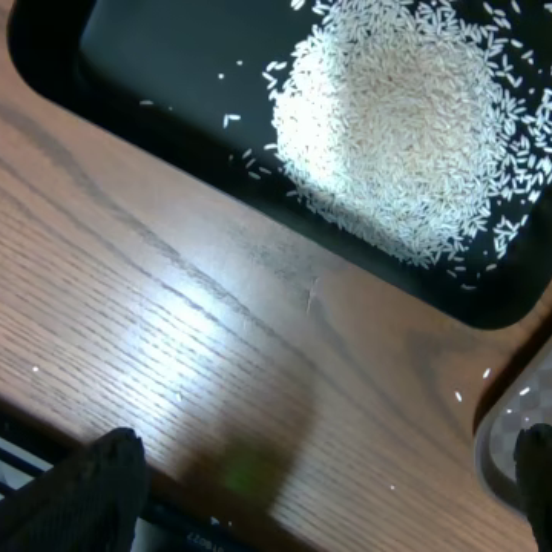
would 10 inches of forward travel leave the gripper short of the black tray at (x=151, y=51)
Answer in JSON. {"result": false}
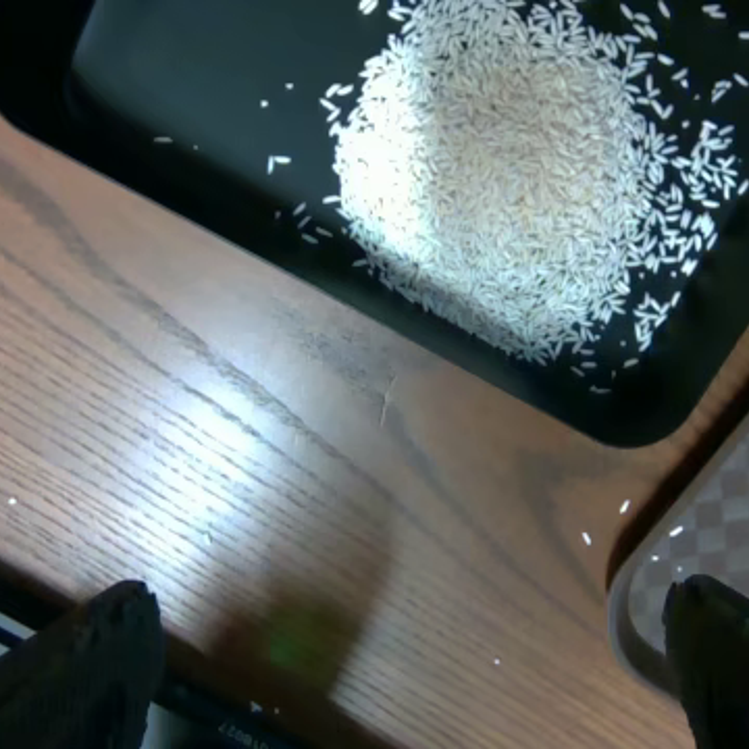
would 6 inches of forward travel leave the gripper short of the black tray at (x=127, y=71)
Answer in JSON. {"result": true}
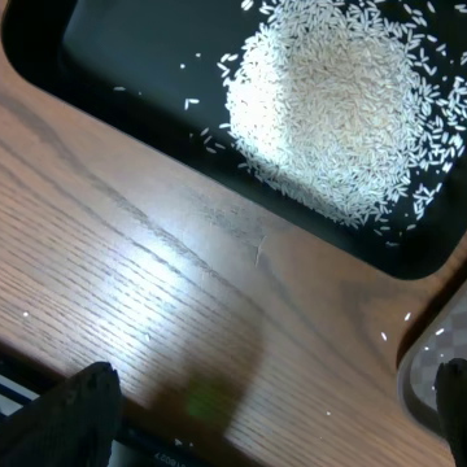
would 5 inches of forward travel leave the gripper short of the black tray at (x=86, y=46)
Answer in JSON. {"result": true}
